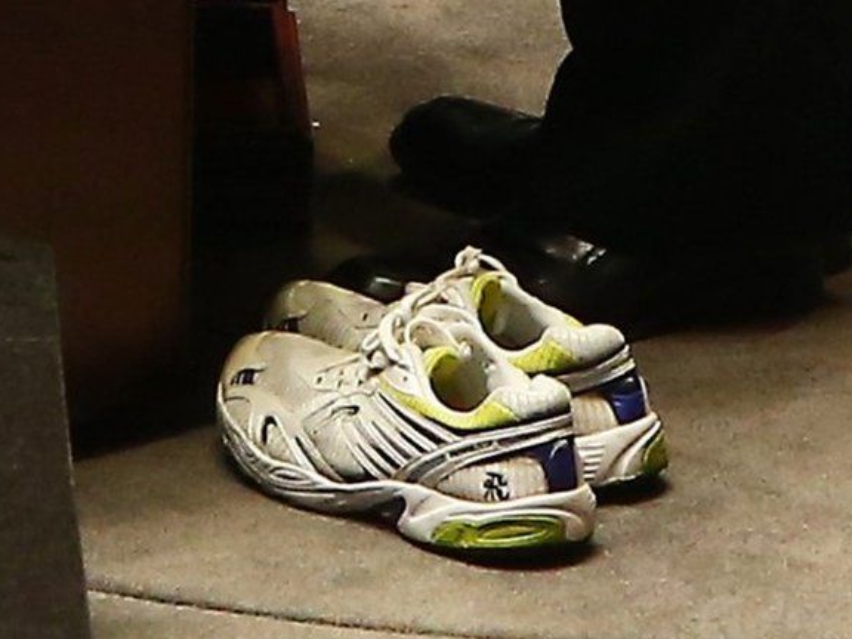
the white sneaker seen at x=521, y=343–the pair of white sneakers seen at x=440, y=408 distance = 0.15 meters
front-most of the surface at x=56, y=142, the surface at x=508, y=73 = the surface at x=56, y=142
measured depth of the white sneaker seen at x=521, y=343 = 1.93 meters
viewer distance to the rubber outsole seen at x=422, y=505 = 1.80 meters
